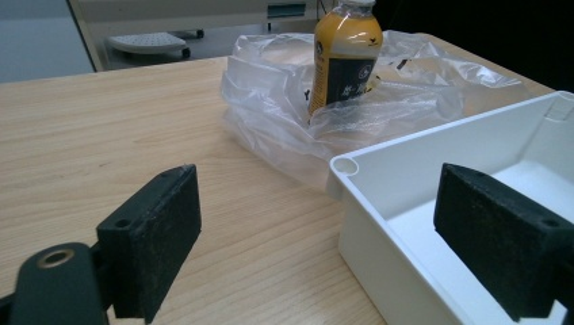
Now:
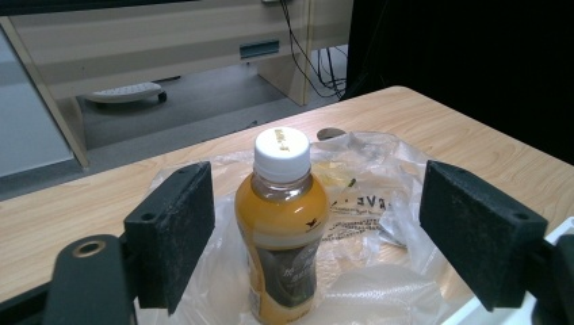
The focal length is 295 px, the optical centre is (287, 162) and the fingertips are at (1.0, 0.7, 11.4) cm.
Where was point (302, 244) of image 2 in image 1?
[364, 56]
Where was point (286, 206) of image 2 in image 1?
[358, 22]
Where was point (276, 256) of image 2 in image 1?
[343, 68]
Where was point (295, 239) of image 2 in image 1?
[360, 50]
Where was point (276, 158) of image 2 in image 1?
out of view
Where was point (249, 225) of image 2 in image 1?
[328, 41]
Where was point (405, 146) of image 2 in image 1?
[433, 46]
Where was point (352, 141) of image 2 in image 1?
[389, 38]
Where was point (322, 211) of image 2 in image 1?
[379, 36]
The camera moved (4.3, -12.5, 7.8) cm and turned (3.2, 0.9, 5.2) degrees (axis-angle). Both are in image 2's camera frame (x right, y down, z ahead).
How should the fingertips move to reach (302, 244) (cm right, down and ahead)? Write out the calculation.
Match in image 1: (364, 56)
Lens distortion: small
With the camera's turn undone = (364, 56) rotated by (-3.2, -0.9, -5.2) degrees = (349, 68)
Disparity in y = 68 - 244 = -176 px
Pixels from centre = 68 - 162 = -94 px
Depth = (focal length * move down - pixels from centre * move ahead) / disparity = (295 * (-12.5) - (-94) * 7.8) / (-176) = (-3687.5 - (-733.2)) / (-176) = -2954.3 / (-176) = 16.8 cm
Right of the camera = (x - centre x) * depth / focal length = (302 - 287) * 16.8 / 295 = 0.9 cm
Down from the camera = (y - centre y) * depth / focal length = (244 - 162) * 16.8 / 295 = 4.7 cm
From the fingertips = (right, down, depth) - fingertips = (0.9, 4.7, 16.8) - (1.0, 0.7, 11.4) = (-0.1, 4.0, 5.4) cm
Between the fingers? no
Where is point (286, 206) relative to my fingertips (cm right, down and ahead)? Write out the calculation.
Match in image 1: (358, 22)
Lens distortion: small
With the camera's turn undone = (358, 22) rotated by (-3.2, -0.9, -5.2) degrees = (340, 37)
Disparity in y = 37 - 206 = -169 px
Pixels from centre = 37 - 162 = -125 px
Depth = (focal length * move down - pixels from centre * move ahead) / disparity = (295 * (-12.5) - (-125) * 7.8) / (-169) = (-3687.5 - (-975)) / (-169) = -2712.5 / (-169) = 16.1 cm
Right of the camera = (x - centre x) * depth / focal length = (286 - 287) * 16.1 / 295 = -0.1 cm
Down from the camera = (y - centre y) * depth / focal length = (206 - 162) * 16.1 / 295 = 2.4 cm
From the fingertips = (right, down, depth) - fingertips = (-0.1, 2.4, 16.1) - (1.0, 0.7, 11.4) = (-1.1, 1.7, 4.7) cm
Between the fingers? no
